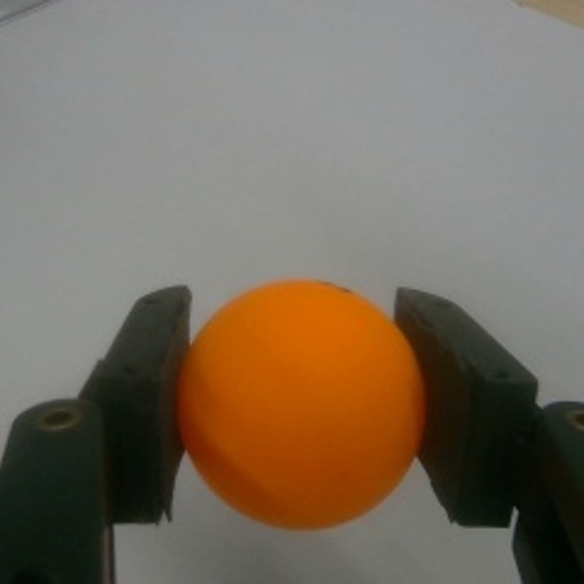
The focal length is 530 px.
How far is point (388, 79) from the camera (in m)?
0.26
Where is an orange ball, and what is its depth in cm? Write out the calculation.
Position in the image: (302, 405)
Edge pixels: (301, 281), (301, 526)
Size in pixels = 526 - 281 = 245 px
True size ~ 3.6 cm
Depth = focal length * true size / size in pixels = 530 * 3.6 / 245 = 7.8 cm
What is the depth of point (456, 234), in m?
0.20
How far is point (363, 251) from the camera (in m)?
0.20
